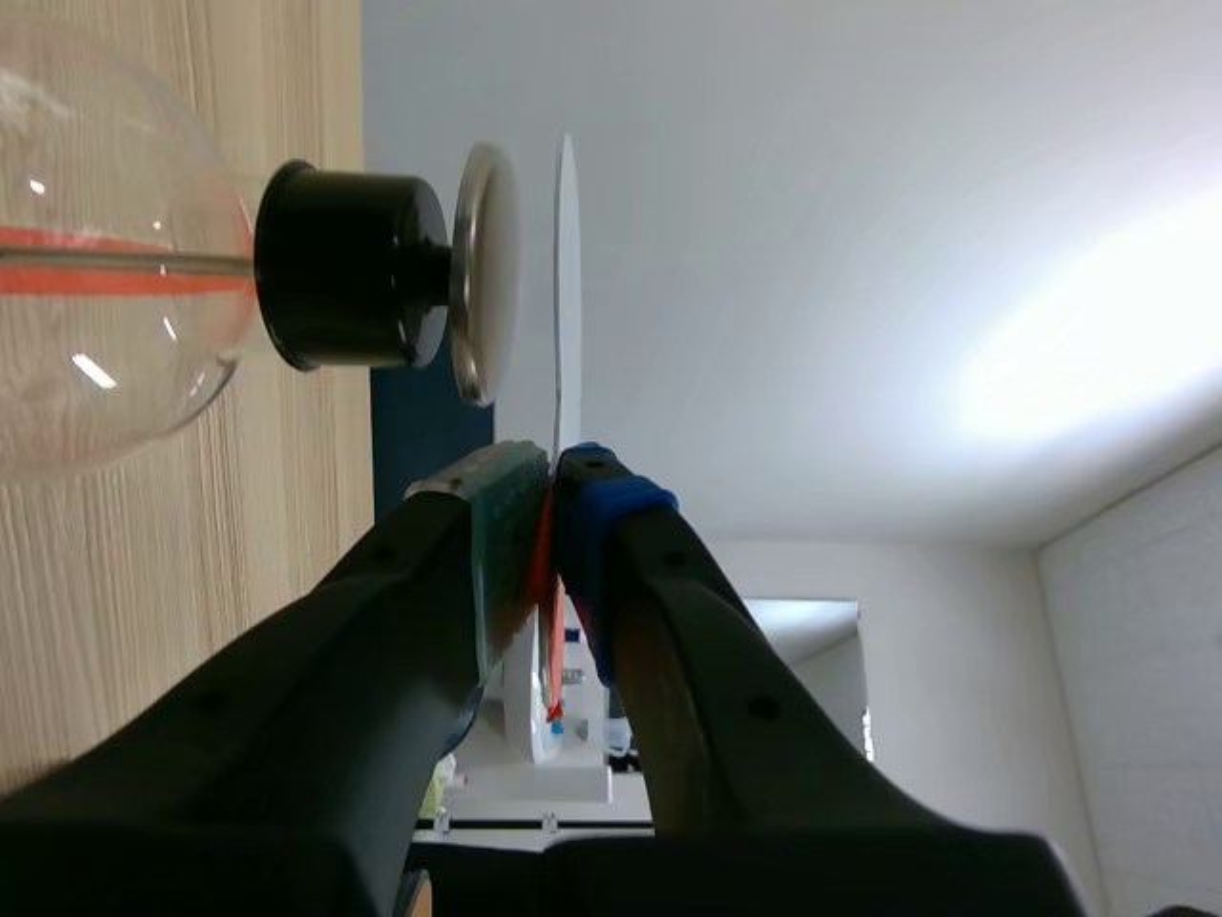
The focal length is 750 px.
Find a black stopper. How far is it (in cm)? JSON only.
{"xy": [350, 243], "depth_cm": 12.7}
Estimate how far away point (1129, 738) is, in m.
2.191
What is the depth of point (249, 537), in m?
0.360
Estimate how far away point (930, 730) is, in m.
2.467
